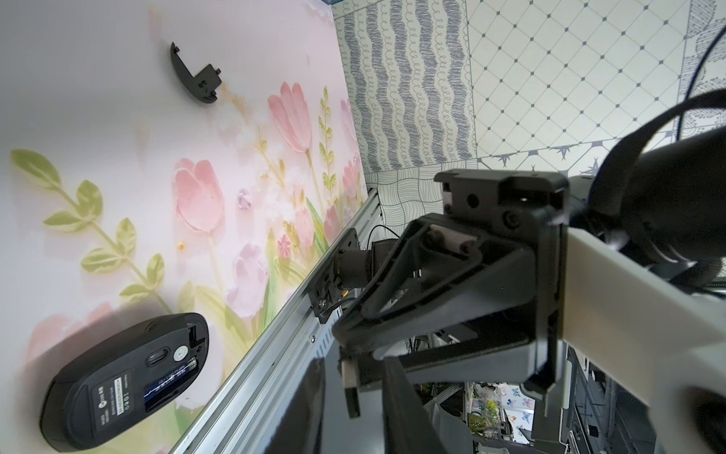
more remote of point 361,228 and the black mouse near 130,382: point 361,228
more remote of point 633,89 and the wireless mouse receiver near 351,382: point 633,89
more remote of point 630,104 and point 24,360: point 630,104
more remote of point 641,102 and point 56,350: point 641,102
